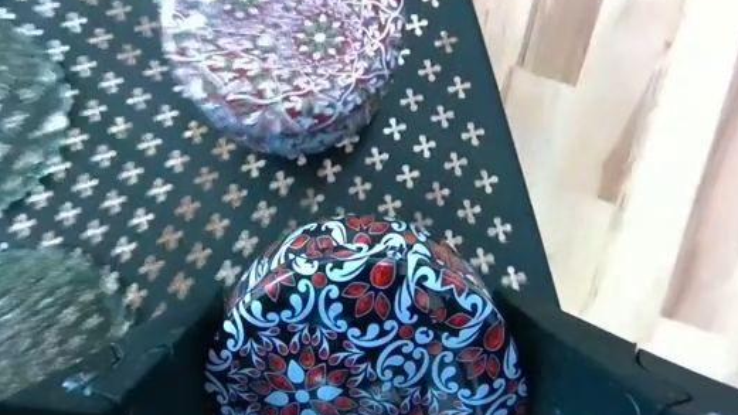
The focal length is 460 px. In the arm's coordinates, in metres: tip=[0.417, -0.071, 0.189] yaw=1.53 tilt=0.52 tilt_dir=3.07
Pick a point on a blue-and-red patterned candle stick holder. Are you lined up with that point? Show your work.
Blue-and-red patterned candle stick holder: pixel (364, 361)
Going straight down, the gripper lands at: (360, 319)
Offset right in the picture ~ -0.003 m
Offset up in the picture ~ -0.007 m
Picture right, in the arm's axes = (cos(yaw), sin(yaw)) = (cos(1.53), sin(1.53)) = (0.041, 0.999)
Picture up, in the arm's axes = (-sin(yaw), cos(yaw)) = (-0.999, 0.041)
Move = offset right * picture right + offset up * picture up = -0.003 * (0.041, 0.999) + (-0.007) * (-0.999, 0.041) = (0.007, -0.003) m
Target = tip + move = (0.417, -0.071) + (0.007, -0.003) = (0.424, -0.074) m
Distance to move = sqrt(0.007**2 + (-0.003)**2) = 0.008 m
Lined up (within 0.02 m)? 0.008 < 0.02, so yes
